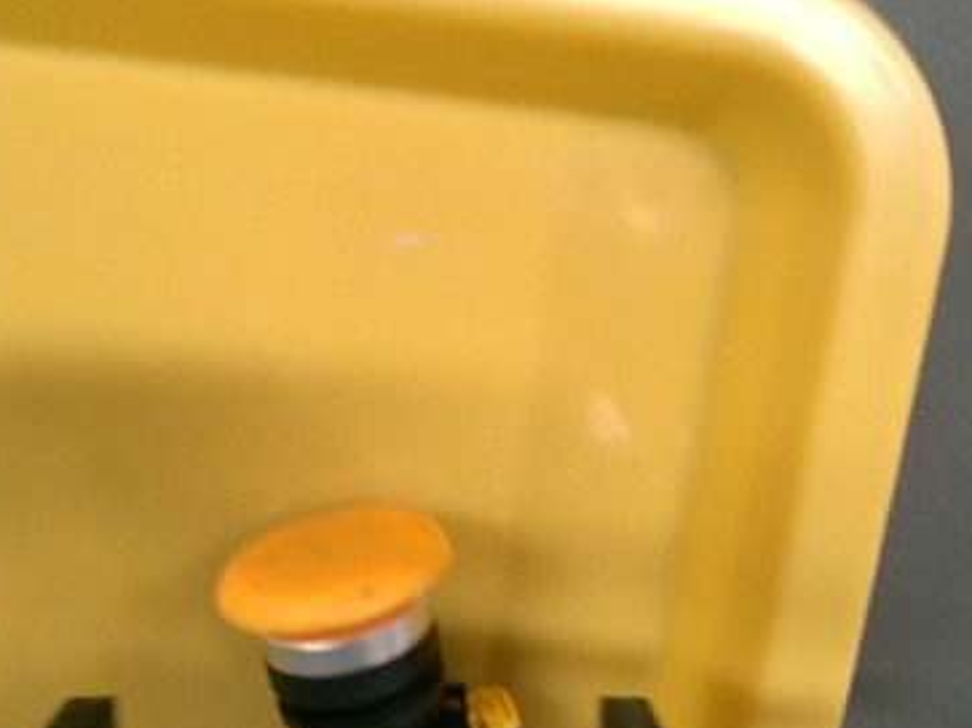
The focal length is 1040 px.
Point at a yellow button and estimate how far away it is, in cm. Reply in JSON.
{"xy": [338, 571], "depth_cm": 16.4}
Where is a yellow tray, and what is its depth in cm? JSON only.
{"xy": [30, 228], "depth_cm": 18.3}
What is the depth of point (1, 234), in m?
0.18
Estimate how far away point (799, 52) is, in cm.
15.0
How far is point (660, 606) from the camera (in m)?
0.19
